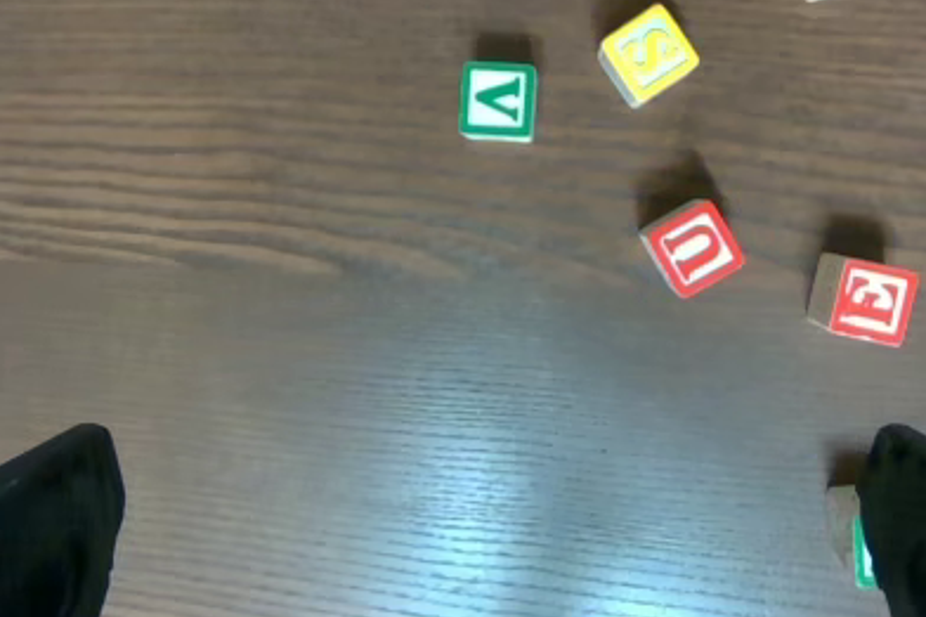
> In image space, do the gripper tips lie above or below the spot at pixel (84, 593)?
above
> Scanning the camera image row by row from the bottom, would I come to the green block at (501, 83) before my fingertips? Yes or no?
no
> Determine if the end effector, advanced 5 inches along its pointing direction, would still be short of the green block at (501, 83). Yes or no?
yes
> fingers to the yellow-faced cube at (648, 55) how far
~9.7 inches
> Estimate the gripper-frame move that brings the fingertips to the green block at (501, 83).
right 0.3 inches, down 1.0 inches, forward 9.3 inches
